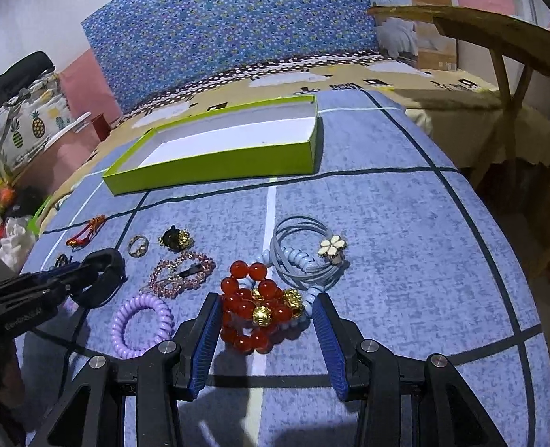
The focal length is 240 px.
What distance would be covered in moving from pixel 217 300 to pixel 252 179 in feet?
0.48

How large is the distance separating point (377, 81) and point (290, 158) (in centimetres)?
73.3

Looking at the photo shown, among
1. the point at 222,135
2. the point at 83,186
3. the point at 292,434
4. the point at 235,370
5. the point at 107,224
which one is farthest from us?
the point at 83,186

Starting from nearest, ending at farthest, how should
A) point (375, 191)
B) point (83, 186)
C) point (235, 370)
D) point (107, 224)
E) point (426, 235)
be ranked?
point (235, 370) → point (426, 235) → point (375, 191) → point (107, 224) → point (83, 186)

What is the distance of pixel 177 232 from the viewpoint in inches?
7.17

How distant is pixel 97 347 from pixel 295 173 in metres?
0.22

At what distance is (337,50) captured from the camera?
1.14m

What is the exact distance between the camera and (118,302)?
6.07 inches

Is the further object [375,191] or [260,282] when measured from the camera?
[375,191]

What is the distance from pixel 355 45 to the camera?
111.1 cm

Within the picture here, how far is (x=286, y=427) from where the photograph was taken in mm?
83

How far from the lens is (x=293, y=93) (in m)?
0.69

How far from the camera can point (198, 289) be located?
0.15m

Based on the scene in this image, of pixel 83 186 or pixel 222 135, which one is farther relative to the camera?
pixel 83 186

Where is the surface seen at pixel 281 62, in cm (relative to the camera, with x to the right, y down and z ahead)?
(4.7, -91.1, 115.9)

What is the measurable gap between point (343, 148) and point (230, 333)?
0.21 metres

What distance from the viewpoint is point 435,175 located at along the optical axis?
0.611 feet

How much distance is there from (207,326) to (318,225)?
0.11 m

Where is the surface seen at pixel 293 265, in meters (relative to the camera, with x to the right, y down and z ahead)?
(0.012, 0.026, 0.151)

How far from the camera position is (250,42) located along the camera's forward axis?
1103 mm

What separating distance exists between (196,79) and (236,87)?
50.2 centimetres

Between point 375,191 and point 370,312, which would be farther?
point 375,191

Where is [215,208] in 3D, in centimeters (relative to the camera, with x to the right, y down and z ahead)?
(-5.2, -1.3, 20.9)
